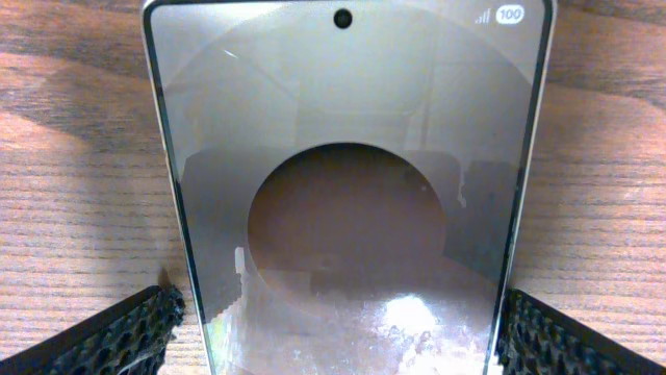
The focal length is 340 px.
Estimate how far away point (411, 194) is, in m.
0.075
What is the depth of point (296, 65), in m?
0.065
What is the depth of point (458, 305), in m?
0.085
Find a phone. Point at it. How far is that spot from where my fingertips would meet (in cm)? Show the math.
Where the fingertips would meet: pixel (332, 307), depth ~ 9.5 cm
Phone: pixel (348, 108), depth ~ 6.8 cm
Ahead = object depth - fingertip depth = 6.8 - 9.5 = -2.7 cm
Right of the fingertips ~ 0.3 cm
Down from the fingertips ~ -5.0 cm
Total distance = sqrt(ahead**2 + right**2 + down**2) = sqrt((-2.7)**2 + 0.3**2 + (-5.0)**2) = 5.7 cm
